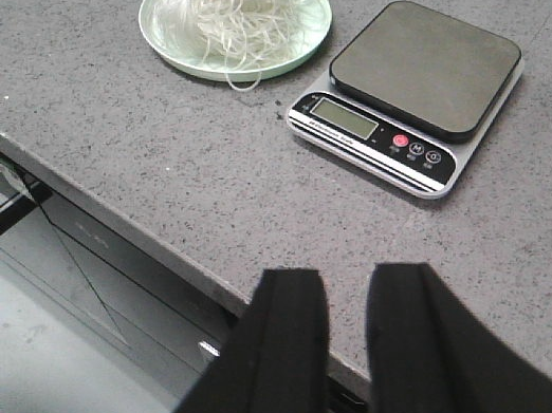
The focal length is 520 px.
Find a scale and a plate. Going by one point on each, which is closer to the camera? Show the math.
Scale: pixel (405, 105), depth ~ 42.0 cm
Plate: pixel (315, 11), depth ~ 53.0 cm
Comparison: 42.0 < 53.0
Closer: scale
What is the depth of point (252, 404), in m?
0.081
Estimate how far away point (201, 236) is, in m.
0.369
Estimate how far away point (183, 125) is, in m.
0.436
